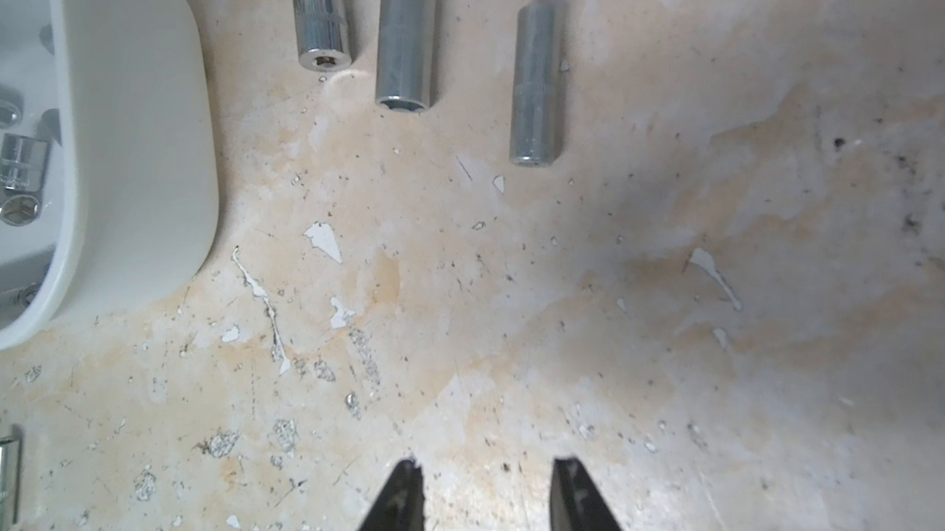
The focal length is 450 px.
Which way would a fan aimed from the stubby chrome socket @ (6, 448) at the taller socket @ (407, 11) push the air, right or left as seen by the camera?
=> right
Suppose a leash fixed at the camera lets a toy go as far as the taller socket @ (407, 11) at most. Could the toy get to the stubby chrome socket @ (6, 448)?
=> no
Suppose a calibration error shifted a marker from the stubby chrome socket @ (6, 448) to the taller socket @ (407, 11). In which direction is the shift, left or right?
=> right
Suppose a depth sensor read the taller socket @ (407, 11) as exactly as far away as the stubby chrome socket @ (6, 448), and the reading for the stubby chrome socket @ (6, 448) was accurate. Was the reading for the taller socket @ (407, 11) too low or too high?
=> too high
